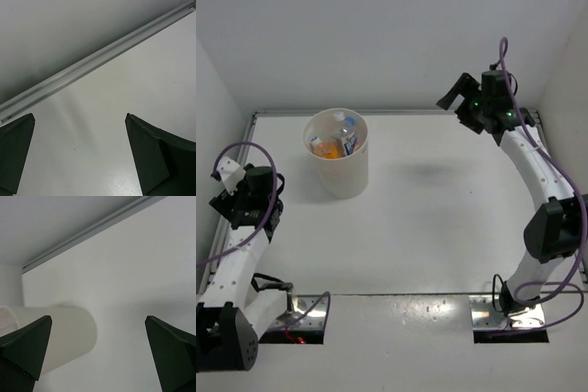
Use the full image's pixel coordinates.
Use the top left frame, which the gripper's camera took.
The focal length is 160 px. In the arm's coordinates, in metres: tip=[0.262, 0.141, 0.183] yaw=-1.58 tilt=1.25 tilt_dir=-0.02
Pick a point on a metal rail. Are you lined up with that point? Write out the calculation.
Metal rail: at (77, 69)
Where the gripper would land if lowered straight down: (78, 141)
Error right in the image ≈ -0.007 m
Error up in the image ≈ 0.183 m
Image right, in the arm's axes = (cos(yaw), sin(yaw)) = (cos(-1.58), sin(-1.58)) = (-0.009, -1.000)
Image up, in the arm's axes = (-sin(yaw), cos(yaw)) = (1.000, -0.009)
Move = error right × image right + error up × image up = -0.007 × (-0.009, -1.000) + 0.183 × (1.000, -0.009) = (0.183, 0.005) m
Target = tip + move = (0.262, 0.141) + (0.183, 0.005) = (0.445, 0.146) m
Distance to move = √(0.183² + 0.005²) = 0.183 m
Lined up (within 0.02 m)? 0.183 ≥ 0.02, so no
